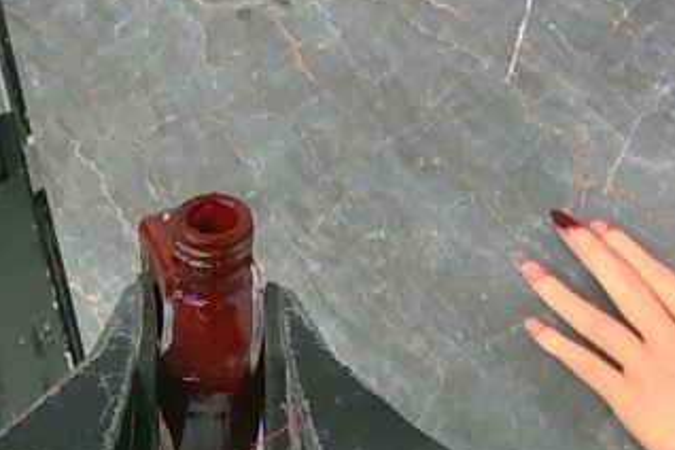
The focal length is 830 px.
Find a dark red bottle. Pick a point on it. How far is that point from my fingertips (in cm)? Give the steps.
Where the fingertips would meet: at (218, 309), depth ≈ 14.9 cm
Dark red bottle: at (194, 245), depth ≈ 11.9 cm
Forward = object depth - fingertip depth = 11.9 - 14.9 = -3.0 cm
Right of the fingertips ≈ -0.3 cm
Down from the fingertips ≈ -1.3 cm
Total distance = √(forward² + right² + down²) = √((-3.0)² + (-0.3)² + (-1.3)²) = 3.3 cm
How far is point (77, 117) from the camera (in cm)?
54.3
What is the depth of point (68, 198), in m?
0.517
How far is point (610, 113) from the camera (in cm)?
48.5
